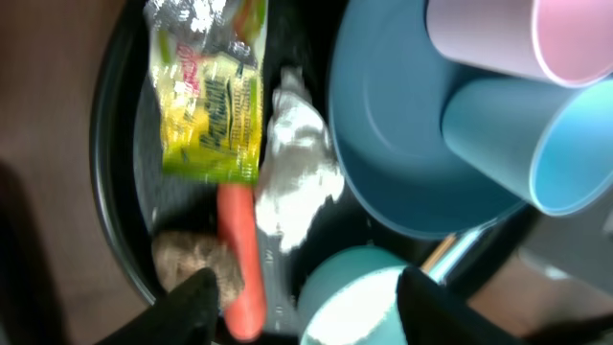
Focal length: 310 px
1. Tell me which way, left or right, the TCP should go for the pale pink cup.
Right
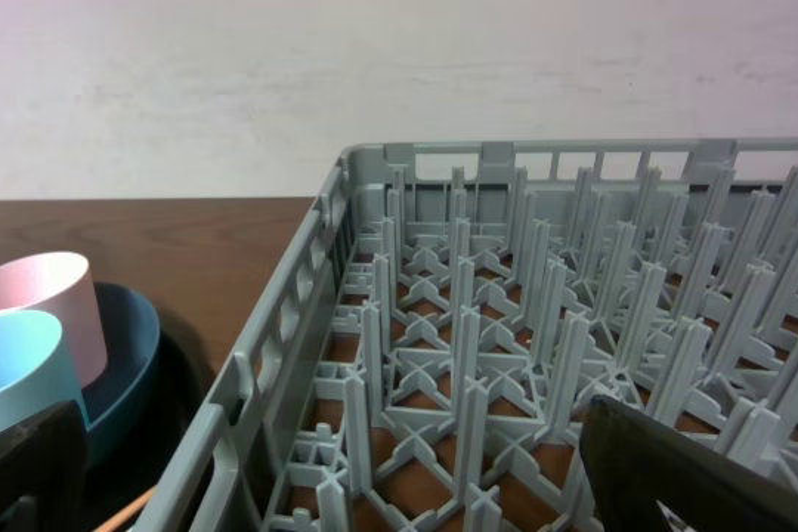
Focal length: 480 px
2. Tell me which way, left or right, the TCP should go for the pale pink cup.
Left
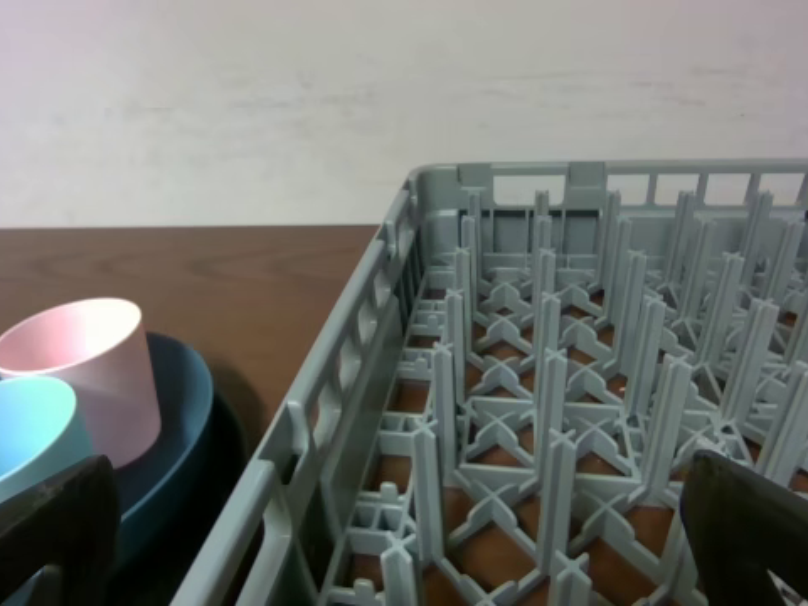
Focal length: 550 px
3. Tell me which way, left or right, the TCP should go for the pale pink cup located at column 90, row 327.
Left
